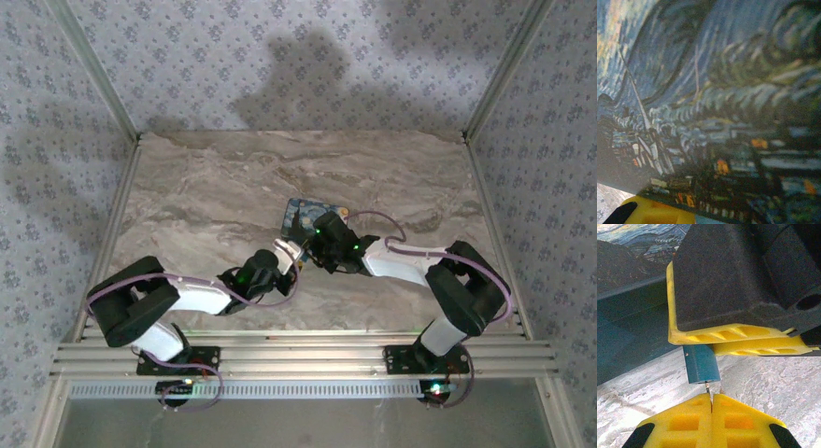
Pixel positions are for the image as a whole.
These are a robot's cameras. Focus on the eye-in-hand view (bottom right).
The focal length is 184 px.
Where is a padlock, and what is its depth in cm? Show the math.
Pixel: (701, 364)
Endpoints: (686, 365), (716, 361)
Size in the image = √((716 − 686)² + (365 − 361)²) = 30 px
Physical size ≈ 1.6 cm
Distance from the camera = focal length × physical size ÷ size in the image = 184 × 1.6 ÷ 30 = 9.8 cm
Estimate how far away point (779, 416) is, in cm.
13.4
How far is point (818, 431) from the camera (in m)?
0.131
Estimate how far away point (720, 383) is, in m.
0.144
